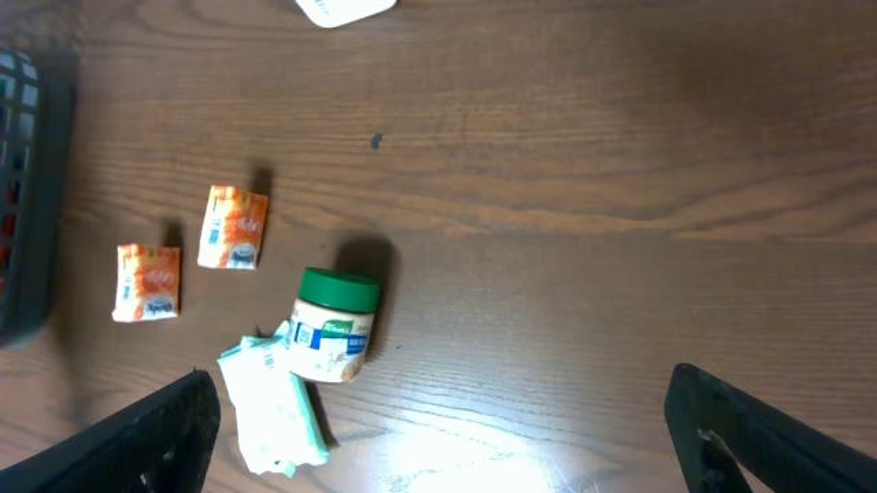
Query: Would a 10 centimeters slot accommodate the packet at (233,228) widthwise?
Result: yes
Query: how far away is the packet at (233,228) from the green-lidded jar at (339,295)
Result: 13.3 centimeters
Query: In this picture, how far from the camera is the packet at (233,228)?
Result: 40.5 centimeters
